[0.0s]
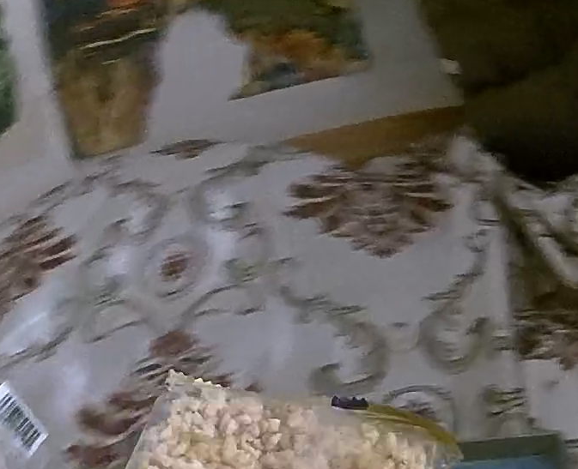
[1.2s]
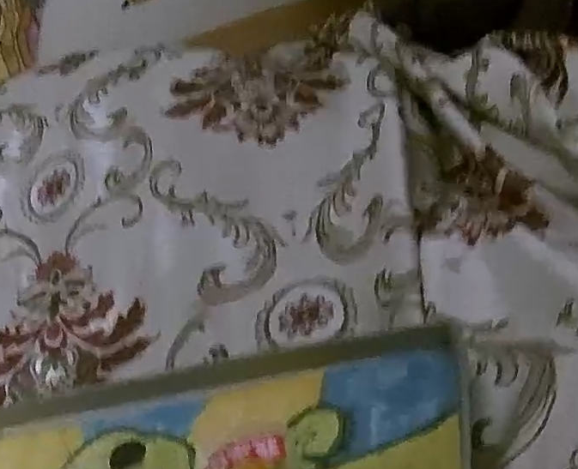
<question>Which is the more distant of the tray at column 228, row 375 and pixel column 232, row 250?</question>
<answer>pixel column 232, row 250</answer>
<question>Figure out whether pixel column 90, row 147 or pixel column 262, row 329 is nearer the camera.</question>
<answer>pixel column 262, row 329</answer>
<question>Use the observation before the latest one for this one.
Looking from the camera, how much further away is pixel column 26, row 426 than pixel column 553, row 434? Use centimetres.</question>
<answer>18.5</answer>
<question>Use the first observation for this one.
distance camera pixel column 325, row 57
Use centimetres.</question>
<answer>107.2</answer>
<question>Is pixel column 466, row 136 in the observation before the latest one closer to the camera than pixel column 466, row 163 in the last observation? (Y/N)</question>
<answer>N.</answer>
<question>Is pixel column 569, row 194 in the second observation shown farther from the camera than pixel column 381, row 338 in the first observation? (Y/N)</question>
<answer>N.</answer>
